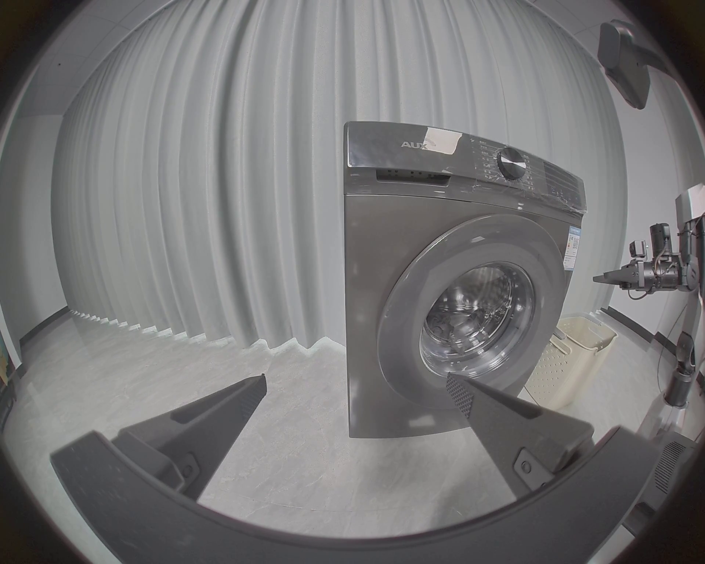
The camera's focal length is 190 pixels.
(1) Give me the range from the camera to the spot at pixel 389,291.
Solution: It's 34.4 centimeters away.
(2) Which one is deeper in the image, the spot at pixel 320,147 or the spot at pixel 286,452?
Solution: I think the spot at pixel 320,147.
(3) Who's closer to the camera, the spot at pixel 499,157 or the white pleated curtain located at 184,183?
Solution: Going with the spot at pixel 499,157.
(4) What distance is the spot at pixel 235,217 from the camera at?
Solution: Depth: 79.7 centimeters.
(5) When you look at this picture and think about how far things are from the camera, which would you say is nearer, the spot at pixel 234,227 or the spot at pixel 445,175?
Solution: The spot at pixel 445,175 is closest.
